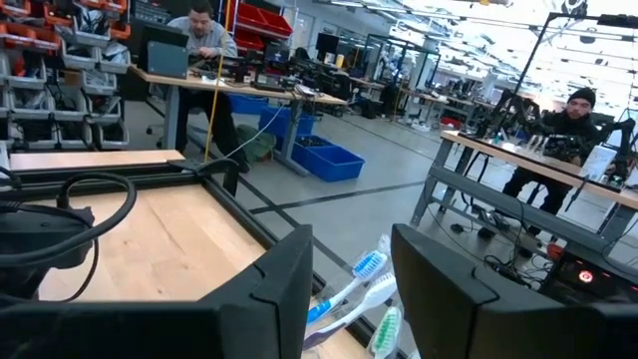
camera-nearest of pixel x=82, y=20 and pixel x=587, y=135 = pixel x=82, y=20
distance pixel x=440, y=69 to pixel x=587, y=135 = 3.55 m
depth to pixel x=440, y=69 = 5.42 m
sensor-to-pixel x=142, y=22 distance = 1.86 m
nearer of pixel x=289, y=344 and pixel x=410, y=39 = pixel x=289, y=344
